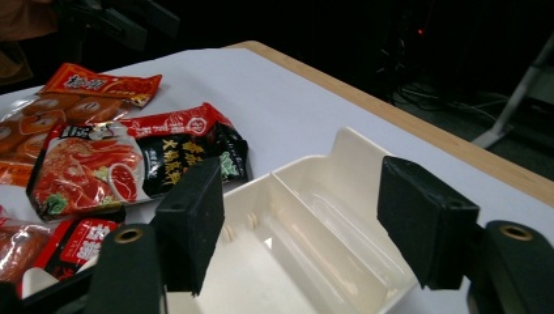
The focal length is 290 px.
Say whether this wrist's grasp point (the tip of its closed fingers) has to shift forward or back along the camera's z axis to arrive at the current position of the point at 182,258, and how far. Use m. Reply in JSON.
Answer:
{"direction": "back", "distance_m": 0.043}

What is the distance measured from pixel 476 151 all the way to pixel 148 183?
41.9 centimetres

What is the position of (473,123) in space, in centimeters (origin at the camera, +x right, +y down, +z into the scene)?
(111.6, -18.8, 159.6)

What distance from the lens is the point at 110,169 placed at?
287 millimetres

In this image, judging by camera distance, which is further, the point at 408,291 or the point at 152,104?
the point at 152,104

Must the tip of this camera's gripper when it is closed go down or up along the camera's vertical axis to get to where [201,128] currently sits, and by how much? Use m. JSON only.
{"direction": "up", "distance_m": 0.042}

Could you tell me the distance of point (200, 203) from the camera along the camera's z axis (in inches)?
2.95

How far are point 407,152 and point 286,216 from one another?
20.3cm

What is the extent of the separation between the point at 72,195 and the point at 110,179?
34 millimetres

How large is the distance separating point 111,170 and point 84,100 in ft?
0.698

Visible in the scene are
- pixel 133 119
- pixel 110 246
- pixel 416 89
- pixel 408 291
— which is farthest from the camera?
pixel 416 89

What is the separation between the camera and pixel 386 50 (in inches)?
65.86

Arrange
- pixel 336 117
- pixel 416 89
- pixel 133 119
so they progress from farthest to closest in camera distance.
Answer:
pixel 416 89 → pixel 336 117 → pixel 133 119

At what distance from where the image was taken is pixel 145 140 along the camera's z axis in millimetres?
331

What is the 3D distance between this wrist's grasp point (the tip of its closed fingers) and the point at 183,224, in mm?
55

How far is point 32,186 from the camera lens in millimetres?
270

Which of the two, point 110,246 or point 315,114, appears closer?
point 110,246

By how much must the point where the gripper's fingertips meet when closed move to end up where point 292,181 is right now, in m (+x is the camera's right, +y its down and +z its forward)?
(0.006, 0.017, 0.163)

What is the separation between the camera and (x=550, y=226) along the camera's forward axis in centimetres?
27.9

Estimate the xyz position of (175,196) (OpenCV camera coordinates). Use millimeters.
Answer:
(-27, 11, 75)

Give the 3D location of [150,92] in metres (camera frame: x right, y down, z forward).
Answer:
(-0.206, -0.106, 0.464)

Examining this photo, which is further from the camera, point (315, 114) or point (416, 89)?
point (416, 89)

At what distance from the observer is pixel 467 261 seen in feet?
0.223

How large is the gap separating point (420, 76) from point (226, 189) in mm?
2082

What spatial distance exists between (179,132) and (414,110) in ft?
5.458

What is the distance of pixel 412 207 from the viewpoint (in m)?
0.079

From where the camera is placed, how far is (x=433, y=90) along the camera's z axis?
6.180ft
